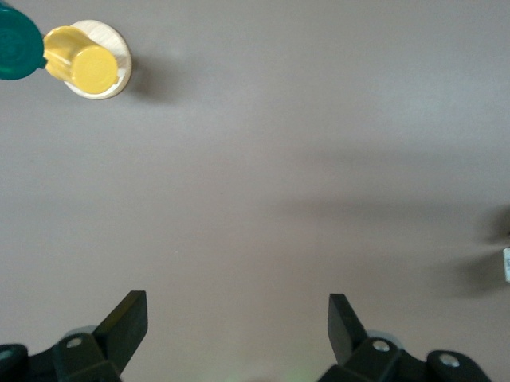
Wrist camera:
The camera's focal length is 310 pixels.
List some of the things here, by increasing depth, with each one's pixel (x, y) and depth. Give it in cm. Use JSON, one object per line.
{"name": "yellow plastic cup", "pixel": [73, 58], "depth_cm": 39.3}
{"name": "white plastic object", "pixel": [99, 32], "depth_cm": 52.5}

